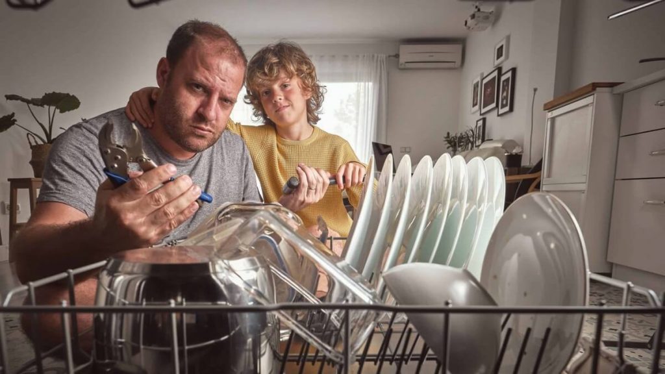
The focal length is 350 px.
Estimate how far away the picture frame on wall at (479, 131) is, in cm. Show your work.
Endpoints: (480, 117), (479, 146)
Real span ≈ 32.7 cm
Apparent span = sqrt((480 - 479)^2 + (146 - 117)^2) = 29 px
Distance = focal length * real span / apparent span = 350 * 32.7 / 29 = 394.7 cm
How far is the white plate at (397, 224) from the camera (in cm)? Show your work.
Endpoints: (401, 158), (382, 294)
Real span ≈ 13.9 cm
Apparent span = sqrt((401 - 382)^2 + (294 - 158)^2) = 137 px
Distance = focal length * real span / apparent span = 350 * 13.9 / 137 = 35.5 cm
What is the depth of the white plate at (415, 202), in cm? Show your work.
Endpoints: (426, 155), (409, 261)
Real span ≈ 11.8 cm
Apparent span = sqrt((426 - 409)^2 + (261 - 155)^2) = 107 px
Distance = focal length * real span / apparent span = 350 * 11.8 / 107 = 38.6 cm
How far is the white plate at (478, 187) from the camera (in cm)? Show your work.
Endpoints: (476, 157), (477, 210)
Real span ≈ 5.7 cm
Apparent span = sqrt((477 - 476)^2 + (210 - 157)^2) = 53 px
Distance = focal length * real span / apparent span = 350 * 5.7 / 53 = 37.6 cm
